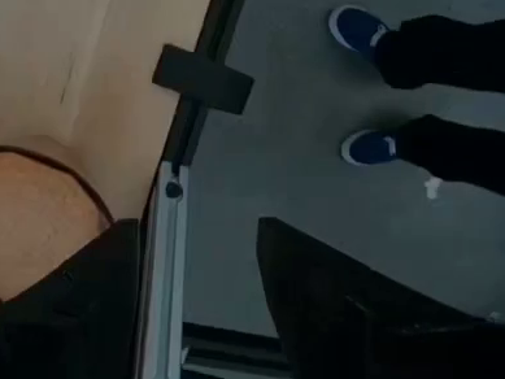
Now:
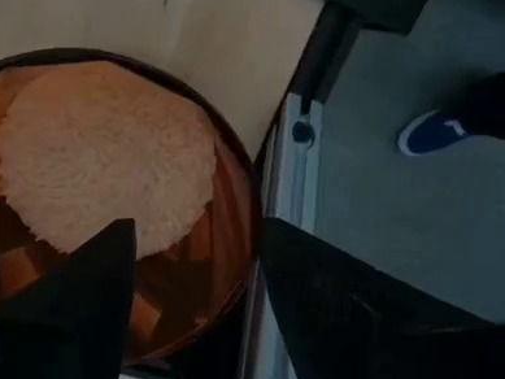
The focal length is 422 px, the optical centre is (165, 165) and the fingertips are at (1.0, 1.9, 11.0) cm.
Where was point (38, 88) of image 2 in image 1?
out of view
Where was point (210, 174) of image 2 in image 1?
[95, 225]
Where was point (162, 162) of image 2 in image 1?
[57, 216]
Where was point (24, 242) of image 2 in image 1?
out of view
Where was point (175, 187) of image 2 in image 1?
[70, 235]
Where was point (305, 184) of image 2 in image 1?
[177, 230]
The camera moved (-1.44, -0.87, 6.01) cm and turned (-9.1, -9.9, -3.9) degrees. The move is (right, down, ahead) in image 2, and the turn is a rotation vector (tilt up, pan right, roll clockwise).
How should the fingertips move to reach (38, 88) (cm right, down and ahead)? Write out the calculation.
In image 1: out of view, so can't triangulate
Depth ~ 12.9 cm
Right of the camera = (x - centre x) * depth / focal length = (38 - 165) * 12.9 / 422 = -3.9 cm
Down from the camera = (y - centre y) * depth / focal length = (88 - 165) * 12.9 / 422 = -2.4 cm
From the fingertips = (right, down, depth) - fingertips = (-3.9, -2.4, 12.9) - (1.0, 1.9, 11.0) = (-4.9, -4.3, 1.9) cm
Is that point where the fingertips would close? no
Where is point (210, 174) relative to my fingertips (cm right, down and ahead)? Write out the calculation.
In image 1: (95, 225)
Lens distortion: small
Without the rotation = (95, 225) rotated by (9.1, 9.9, 3.9) degrees = (167, 155)
Shift in x = 167 - 210 = -43 px
Pixels from centre = 167 - 165 = 2 px
Depth = (focal length * move right - pixels from centre * move ahead) / shift = (422 * (-1.44) - 2 * 6.01) / (-43) = (-607.68 - 12.02) / (-43) = -619.7 / (-43) = 14.4 cm
Right of the camera = (x - centre x) * depth / focal length = (210 - 165) * 14.4 / 422 = 1.5 cm
Down from the camera = (y - centre y) * depth / focal length = (174 - 165) * 14.4 / 422 = 0.3 cm
From the fingertips = (right, down, depth) - fingertips = (1.5, 0.3, 14.4) - (1.0, 1.9, 11.0) = (0.5, -1.6, 3.4) cm
Is that point where the fingertips would close? no
